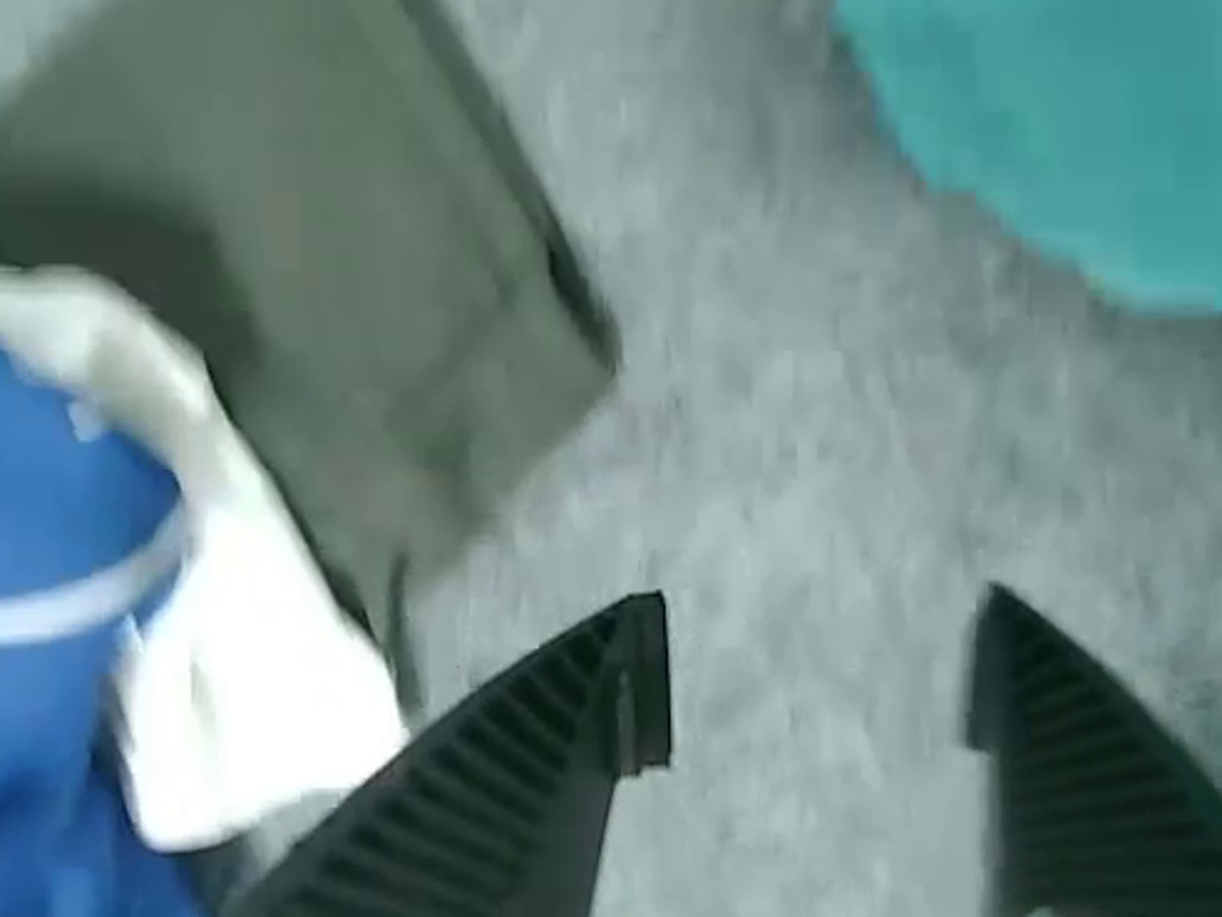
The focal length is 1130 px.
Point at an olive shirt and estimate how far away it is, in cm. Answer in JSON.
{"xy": [269, 309], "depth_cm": 19.8}
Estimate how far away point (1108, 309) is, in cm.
19.6
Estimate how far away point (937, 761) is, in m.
0.227
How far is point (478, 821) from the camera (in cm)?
9.3
